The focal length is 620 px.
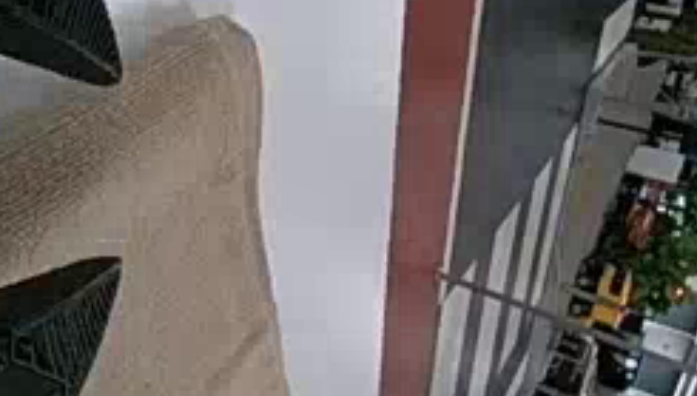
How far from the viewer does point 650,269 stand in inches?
402.70

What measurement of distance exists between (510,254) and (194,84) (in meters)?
5.275

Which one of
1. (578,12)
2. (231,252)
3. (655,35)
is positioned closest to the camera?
(231,252)

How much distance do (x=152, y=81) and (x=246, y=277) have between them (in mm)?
146

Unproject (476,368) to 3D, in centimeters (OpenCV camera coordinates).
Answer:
(110.1, 147.2, 540.1)

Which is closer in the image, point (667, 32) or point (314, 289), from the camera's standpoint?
point (314, 289)

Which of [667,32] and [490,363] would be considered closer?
[490,363]

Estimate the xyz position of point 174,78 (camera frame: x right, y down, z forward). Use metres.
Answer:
(-0.075, -0.052, 0.264)

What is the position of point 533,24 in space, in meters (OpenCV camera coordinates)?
(1.190, -1.121, 3.942)

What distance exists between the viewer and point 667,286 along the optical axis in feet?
32.766

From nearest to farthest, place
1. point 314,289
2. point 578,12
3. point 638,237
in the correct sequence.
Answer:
point 314,289 → point 578,12 → point 638,237

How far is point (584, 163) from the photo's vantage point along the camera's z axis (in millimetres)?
7332

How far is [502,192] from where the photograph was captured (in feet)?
14.674

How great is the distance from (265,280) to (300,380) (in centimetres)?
15.1

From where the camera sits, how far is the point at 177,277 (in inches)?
12.54

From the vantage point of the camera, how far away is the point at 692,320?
48.992 feet

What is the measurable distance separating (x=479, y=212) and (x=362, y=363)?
355.0 cm

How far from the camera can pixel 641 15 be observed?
8.467 meters

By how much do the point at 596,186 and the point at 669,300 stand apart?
2662 millimetres

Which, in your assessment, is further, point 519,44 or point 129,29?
point 519,44

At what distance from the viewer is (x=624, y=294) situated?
9.808m

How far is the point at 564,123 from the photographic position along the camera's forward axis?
592.1cm

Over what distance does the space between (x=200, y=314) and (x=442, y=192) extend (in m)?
3.017
